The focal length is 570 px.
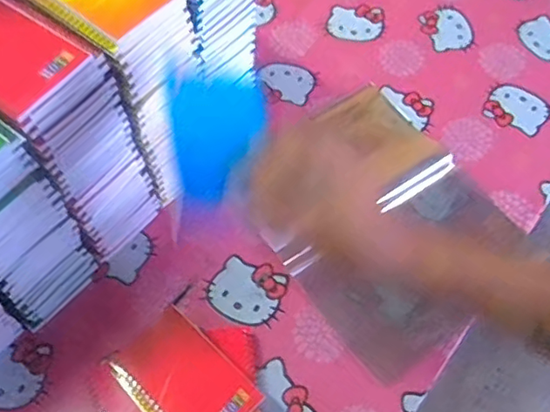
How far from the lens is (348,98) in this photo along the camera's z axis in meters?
0.762

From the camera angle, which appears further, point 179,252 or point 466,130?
point 466,130

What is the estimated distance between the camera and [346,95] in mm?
767

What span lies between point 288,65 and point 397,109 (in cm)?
16.2

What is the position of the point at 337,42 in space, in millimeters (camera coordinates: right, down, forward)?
(89, -232, 820)

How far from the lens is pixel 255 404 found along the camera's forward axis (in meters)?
0.518

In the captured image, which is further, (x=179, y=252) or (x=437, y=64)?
(x=437, y=64)

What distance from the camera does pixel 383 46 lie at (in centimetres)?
82.2

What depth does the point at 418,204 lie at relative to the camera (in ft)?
2.249

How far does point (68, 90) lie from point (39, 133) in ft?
0.137

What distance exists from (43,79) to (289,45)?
0.438m

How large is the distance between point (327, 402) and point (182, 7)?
0.403m

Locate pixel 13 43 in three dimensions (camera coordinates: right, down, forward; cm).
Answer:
(-21.4, -13.2, 47.3)

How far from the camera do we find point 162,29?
52.6 centimetres

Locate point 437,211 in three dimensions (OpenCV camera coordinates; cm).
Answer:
(19.5, 0.7, 68.5)

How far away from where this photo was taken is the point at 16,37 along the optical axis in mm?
479

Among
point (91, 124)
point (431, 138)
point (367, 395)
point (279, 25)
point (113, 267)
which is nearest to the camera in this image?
point (91, 124)

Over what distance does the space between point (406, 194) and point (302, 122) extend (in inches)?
6.42

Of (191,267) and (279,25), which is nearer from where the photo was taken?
(191,267)

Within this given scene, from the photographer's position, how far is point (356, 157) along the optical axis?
0.730 metres

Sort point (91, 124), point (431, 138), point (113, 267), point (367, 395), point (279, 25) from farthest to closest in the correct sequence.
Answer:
1. point (279, 25)
2. point (431, 138)
3. point (113, 267)
4. point (367, 395)
5. point (91, 124)

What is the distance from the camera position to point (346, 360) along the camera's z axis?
589 mm

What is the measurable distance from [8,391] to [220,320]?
22.4 centimetres
